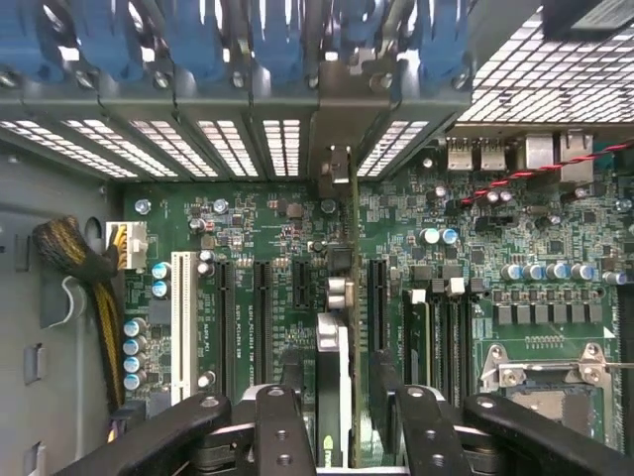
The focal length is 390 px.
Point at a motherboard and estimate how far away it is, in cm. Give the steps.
Pixel: (489, 295)
Opposite edges: (125, 310), (617, 310)
Apparent size = 617 − 125 = 492 px
Physical size ≈ 27.7 cm
Depth = focal length × physical size ÷ apparent size = 390 × 27.7 ÷ 492 = 22.0 cm
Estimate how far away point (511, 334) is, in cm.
21.8
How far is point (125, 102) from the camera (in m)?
0.106
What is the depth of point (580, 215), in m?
0.223
